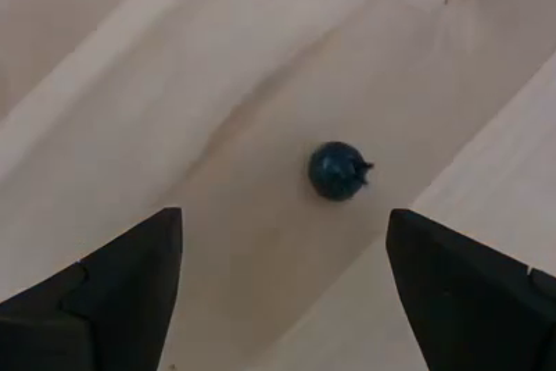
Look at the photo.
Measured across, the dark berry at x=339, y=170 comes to 1.7 centimetres.
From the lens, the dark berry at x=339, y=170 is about 12.5 centimetres away.
